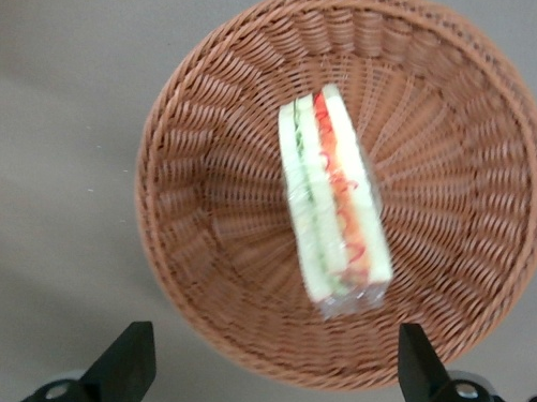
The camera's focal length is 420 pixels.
**Determine the left-right offset of the triangular pale-bread sandwich from the fingertips.**
right by 2.6 cm

**The triangular pale-bread sandwich - up or down from the tool axis in the wrist image?**
up

**How far forward of the tool tip is the triangular pale-bread sandwich, along the tool axis?**
8.6 cm

